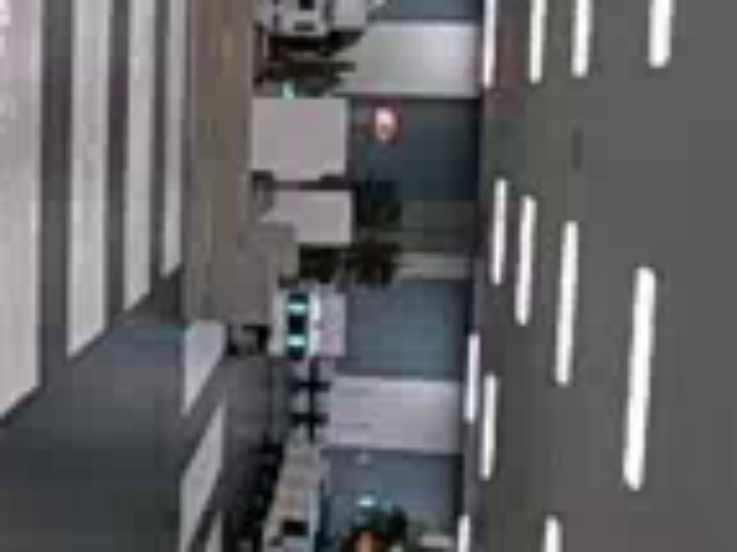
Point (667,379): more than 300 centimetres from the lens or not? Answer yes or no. Yes.
